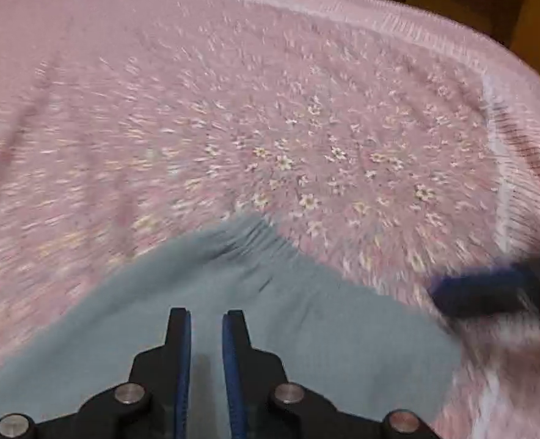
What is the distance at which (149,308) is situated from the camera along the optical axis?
157 millimetres

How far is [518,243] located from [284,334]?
7.15 inches

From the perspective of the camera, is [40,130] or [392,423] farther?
[40,130]

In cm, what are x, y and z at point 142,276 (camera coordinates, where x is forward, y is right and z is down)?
(16.5, -5.9, 2.7)

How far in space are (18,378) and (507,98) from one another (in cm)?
49.1

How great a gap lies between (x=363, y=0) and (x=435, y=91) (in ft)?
0.959

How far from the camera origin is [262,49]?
368mm

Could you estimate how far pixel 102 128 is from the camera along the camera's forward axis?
25.2cm

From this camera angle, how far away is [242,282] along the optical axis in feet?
0.583

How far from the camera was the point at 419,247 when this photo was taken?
203mm

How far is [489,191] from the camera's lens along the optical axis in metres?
0.251

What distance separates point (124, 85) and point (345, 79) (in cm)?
20.3

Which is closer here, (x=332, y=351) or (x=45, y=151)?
(x=332, y=351)

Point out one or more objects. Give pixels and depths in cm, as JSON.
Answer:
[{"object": "grey pants", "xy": [124, 326], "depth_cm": 14.9}, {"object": "pink flowered bed", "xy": [155, 112], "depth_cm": 27.0}]

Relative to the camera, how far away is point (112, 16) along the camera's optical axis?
44.0 centimetres

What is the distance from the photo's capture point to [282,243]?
198 millimetres

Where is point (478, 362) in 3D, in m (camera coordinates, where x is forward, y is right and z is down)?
(0.152, 0.104, 0.067)

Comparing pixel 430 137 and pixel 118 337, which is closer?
pixel 118 337
